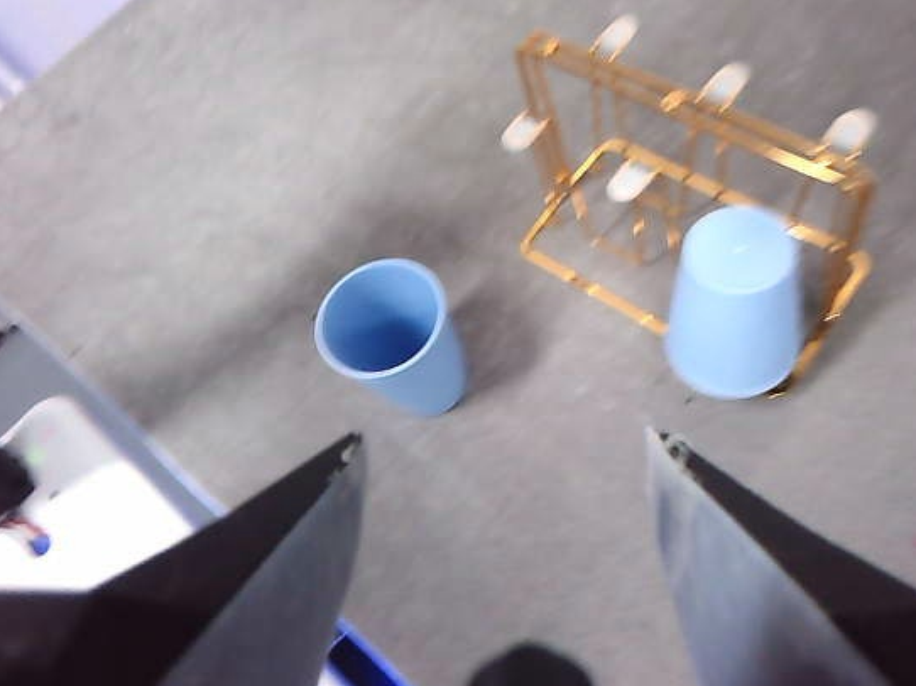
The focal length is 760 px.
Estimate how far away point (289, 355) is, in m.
0.60
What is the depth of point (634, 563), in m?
0.48
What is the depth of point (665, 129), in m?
0.64
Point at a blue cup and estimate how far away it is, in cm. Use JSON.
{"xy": [384, 333], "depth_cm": 54.6}
